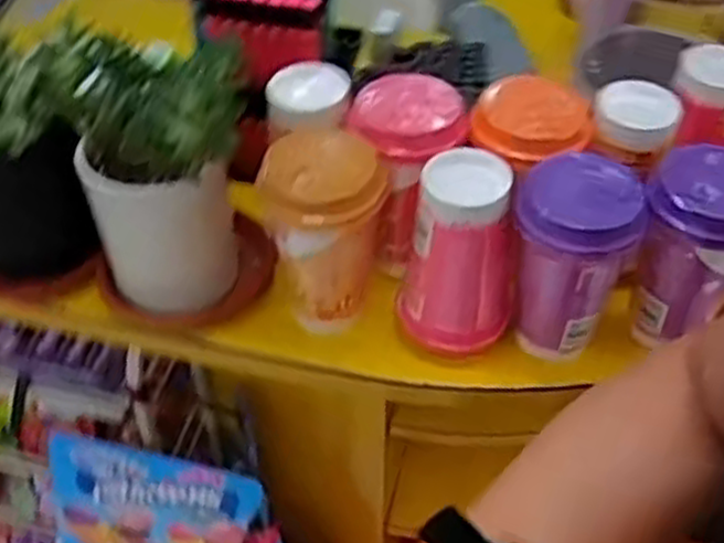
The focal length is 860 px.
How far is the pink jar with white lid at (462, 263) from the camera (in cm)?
58.1
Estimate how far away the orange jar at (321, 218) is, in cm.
59.4
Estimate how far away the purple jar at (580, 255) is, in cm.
58.2
